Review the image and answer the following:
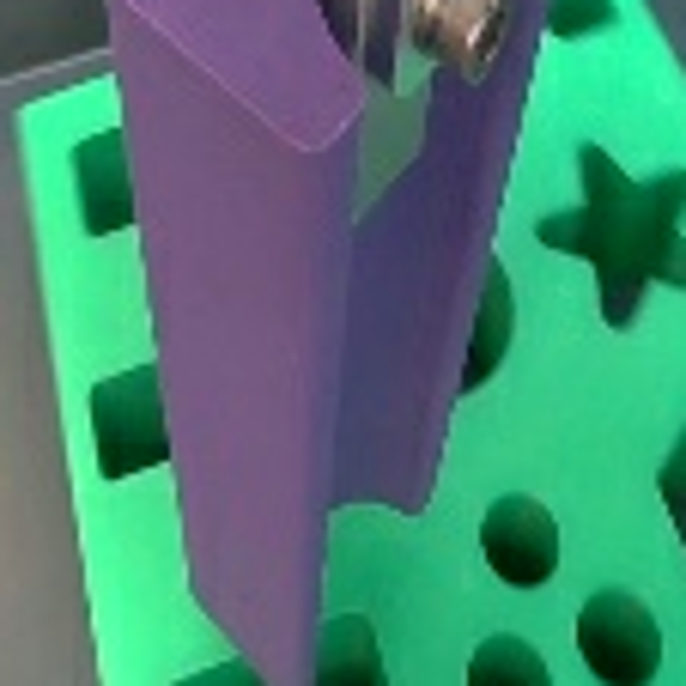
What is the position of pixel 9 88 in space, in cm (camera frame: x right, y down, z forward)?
(-14.8, -8.5, 40.6)

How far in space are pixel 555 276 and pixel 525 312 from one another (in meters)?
0.015

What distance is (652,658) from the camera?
26.8 centimetres

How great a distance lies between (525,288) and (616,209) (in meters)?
0.052

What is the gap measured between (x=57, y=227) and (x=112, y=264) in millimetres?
24

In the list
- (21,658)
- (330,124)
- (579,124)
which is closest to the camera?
(330,124)

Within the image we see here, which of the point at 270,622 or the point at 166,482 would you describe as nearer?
the point at 270,622

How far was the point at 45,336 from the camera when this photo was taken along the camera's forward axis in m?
0.355

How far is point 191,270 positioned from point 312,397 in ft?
0.075

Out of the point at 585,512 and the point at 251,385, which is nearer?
the point at 251,385

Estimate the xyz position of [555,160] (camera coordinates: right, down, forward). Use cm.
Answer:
(7.1, -4.6, 32.5)

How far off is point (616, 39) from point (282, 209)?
264mm

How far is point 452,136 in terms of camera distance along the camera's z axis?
0.526 ft

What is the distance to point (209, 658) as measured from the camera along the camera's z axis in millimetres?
257

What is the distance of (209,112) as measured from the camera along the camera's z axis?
11.3 cm

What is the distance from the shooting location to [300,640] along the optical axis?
0.206 meters

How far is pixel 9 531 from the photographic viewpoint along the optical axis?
32.4 centimetres

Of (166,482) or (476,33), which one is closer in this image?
(476,33)

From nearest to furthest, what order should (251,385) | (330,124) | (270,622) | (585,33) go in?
(330,124), (251,385), (270,622), (585,33)

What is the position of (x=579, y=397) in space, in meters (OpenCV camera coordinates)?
(0.070, 0.012, 0.290)

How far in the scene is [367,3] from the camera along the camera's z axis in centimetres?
11.3

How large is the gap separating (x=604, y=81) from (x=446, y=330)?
0.576 ft

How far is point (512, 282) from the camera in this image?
306 mm
